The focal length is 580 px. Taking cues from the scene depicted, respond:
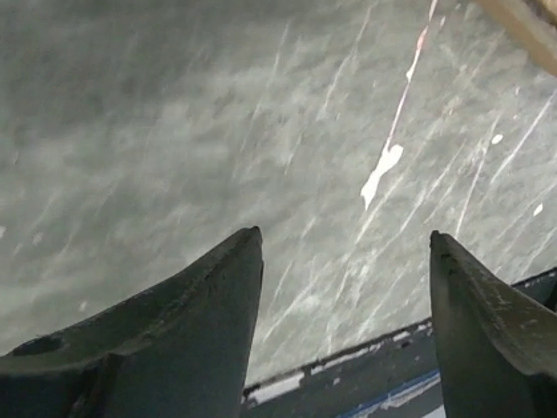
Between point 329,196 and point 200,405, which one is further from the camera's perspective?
point 329,196

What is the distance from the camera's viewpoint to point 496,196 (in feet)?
1.088

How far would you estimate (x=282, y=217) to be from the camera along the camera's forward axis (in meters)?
0.242

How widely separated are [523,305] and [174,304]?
0.057 meters

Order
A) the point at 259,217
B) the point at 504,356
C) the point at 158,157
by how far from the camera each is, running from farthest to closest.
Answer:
the point at 259,217 → the point at 158,157 → the point at 504,356

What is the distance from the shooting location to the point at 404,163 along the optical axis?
0.869 feet

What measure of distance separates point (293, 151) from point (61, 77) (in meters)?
0.089

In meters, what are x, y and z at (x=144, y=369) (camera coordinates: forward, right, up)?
(0.074, -0.016, -0.019)

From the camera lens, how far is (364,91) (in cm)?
22.5

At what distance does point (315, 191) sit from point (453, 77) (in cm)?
8.2

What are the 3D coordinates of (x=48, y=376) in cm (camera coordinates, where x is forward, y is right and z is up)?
(5.8, -2.1, -1.5)

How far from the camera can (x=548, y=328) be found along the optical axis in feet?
0.266

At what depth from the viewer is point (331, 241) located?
10.61 inches

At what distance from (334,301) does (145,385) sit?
0.231 metres

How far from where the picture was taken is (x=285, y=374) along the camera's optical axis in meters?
0.315

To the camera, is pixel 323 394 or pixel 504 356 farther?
pixel 323 394

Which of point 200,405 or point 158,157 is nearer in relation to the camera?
point 200,405

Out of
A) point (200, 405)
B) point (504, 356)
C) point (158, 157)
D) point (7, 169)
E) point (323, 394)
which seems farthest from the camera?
point (323, 394)

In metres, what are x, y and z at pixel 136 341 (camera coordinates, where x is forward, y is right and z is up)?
(0.082, -0.019, -0.018)

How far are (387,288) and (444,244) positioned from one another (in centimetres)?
20.2

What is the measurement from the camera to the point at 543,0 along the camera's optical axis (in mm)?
154

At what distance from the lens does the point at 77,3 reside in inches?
6.05

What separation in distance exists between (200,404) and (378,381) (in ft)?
1.000
